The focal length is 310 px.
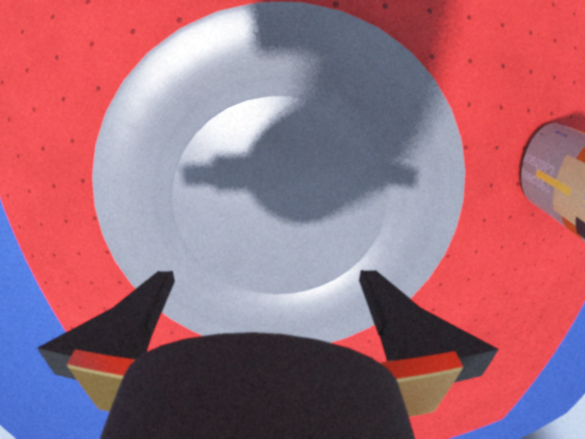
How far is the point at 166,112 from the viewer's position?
5.76 inches

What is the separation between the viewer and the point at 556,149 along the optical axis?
0.15 meters

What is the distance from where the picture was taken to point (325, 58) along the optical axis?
13.9 centimetres

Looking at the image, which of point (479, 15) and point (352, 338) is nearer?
point (479, 15)

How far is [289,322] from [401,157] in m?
0.14

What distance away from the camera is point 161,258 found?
0.613 ft

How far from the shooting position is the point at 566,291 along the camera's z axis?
0.26 metres

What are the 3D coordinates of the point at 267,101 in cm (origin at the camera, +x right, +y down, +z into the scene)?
(-1.3, -6.2, 15.4)

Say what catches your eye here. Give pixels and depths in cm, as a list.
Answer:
- plate [278,170]: 17.2 cm

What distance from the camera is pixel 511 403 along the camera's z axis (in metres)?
0.38

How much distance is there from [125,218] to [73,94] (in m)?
0.09

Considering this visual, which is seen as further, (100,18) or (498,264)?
(498,264)

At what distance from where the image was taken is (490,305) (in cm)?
24.5

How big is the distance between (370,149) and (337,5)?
82mm

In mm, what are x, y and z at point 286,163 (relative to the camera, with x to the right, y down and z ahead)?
(-3, -31, 170)

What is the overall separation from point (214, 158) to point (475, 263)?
0.691 feet

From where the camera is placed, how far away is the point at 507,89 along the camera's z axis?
0.515 feet
